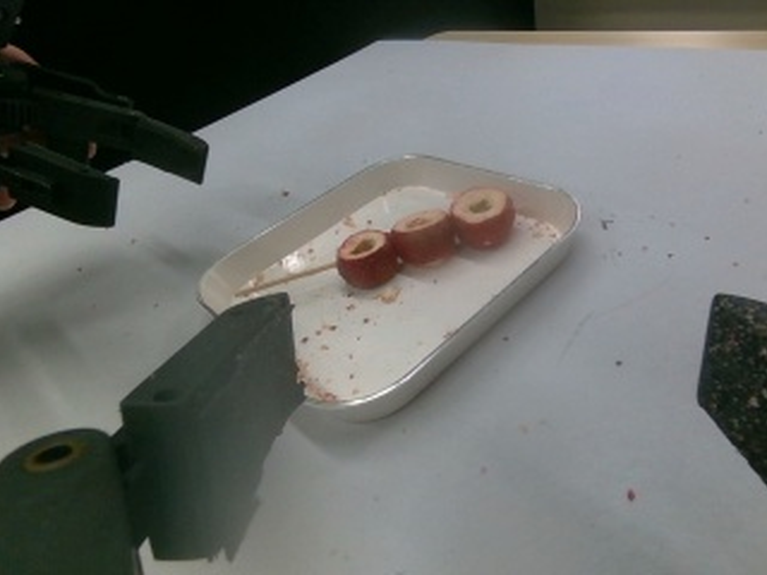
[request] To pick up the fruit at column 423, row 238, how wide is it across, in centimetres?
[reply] 2.7 cm
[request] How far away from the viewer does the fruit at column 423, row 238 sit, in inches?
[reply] 9.3 in
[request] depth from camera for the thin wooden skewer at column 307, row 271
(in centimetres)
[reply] 27.1 cm
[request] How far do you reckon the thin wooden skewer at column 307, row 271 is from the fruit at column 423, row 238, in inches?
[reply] 2.8 in
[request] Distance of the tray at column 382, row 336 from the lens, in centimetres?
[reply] 21.8 cm
